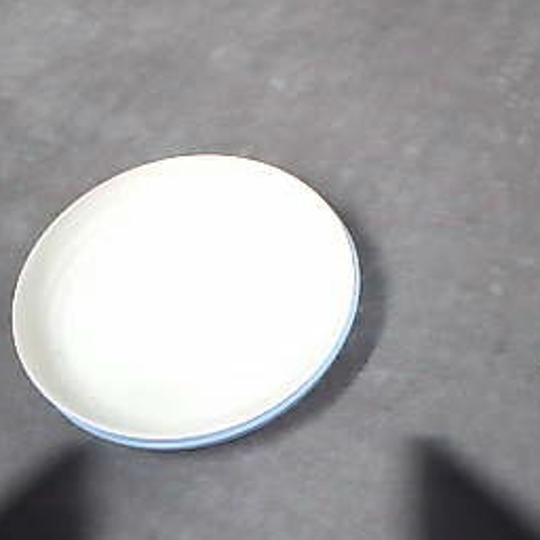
Could a parallel gripper set to 49 cm close around the white plate at (184, 302)? True or false?
True
